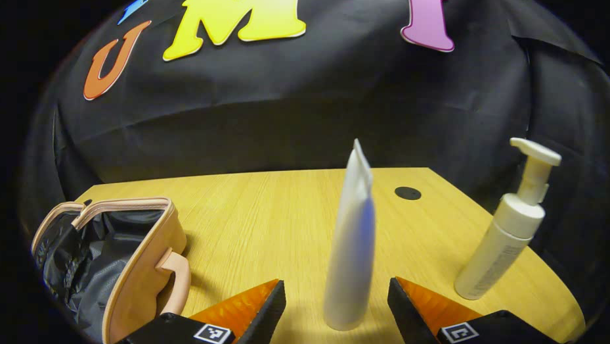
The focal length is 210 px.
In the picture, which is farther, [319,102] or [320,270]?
[319,102]

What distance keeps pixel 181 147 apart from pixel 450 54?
2.127ft

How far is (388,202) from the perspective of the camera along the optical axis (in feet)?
1.023

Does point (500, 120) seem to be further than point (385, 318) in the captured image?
Yes

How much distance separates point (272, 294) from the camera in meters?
0.105

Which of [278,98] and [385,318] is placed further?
[278,98]

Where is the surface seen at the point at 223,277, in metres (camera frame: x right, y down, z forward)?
(-0.094, 0.123, 0.186)

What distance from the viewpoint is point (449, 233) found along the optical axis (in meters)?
0.222

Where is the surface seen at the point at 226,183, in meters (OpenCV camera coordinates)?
(-0.160, 0.022, 0.402)

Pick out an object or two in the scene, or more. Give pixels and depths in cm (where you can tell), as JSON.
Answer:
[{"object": "table", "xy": [264, 219], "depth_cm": 28.2}, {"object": "standing tube", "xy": [350, 252]}]

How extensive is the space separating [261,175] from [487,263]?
1.332 feet

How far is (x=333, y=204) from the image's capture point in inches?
12.36

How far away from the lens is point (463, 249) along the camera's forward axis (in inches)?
7.44

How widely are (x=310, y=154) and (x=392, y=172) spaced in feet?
0.606

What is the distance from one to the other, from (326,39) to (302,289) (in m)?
0.447

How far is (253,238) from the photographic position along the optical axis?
24.5 cm

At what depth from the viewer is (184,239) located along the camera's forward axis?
0.221 m

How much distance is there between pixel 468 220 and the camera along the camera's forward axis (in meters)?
0.244
